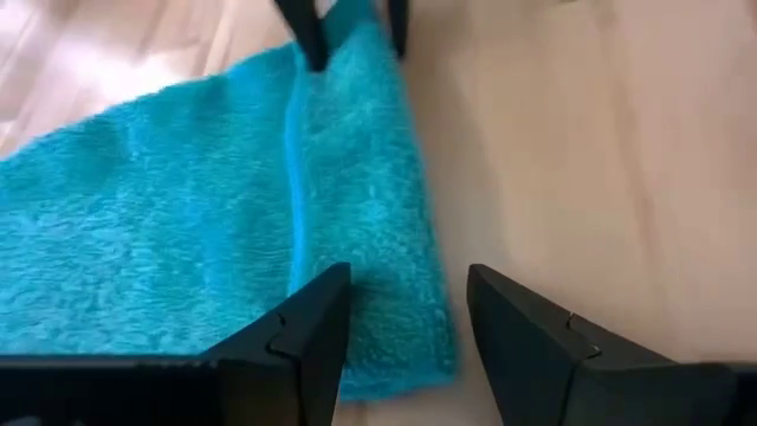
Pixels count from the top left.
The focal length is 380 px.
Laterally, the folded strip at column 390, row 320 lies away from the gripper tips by 0.7cm left.
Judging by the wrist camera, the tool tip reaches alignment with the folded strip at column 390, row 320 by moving down.
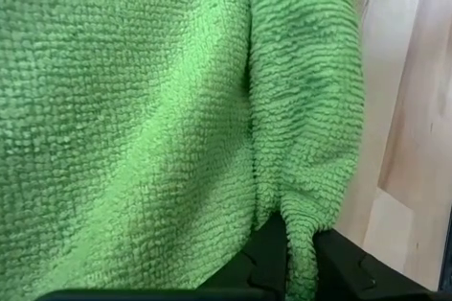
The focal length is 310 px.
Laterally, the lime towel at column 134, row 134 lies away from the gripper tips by 5.1cm left.
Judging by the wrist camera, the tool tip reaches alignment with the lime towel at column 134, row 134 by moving up.
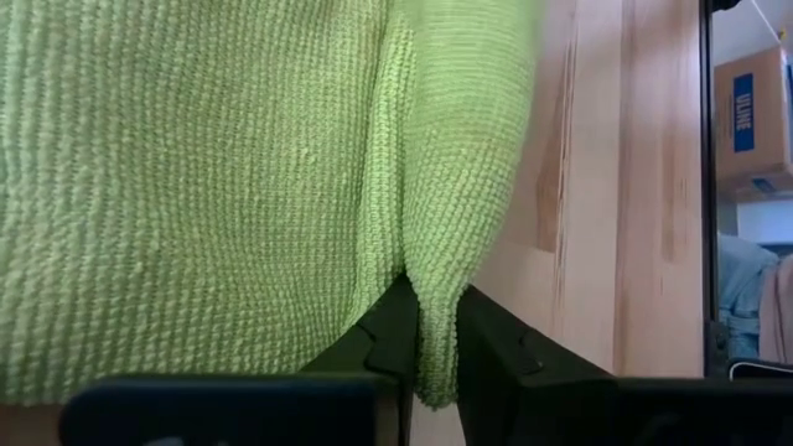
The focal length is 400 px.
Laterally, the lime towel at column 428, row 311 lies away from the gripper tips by 0.4cm left.
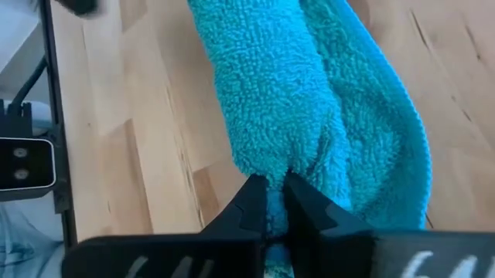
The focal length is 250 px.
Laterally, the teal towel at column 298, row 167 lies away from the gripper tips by 0.9cm right.
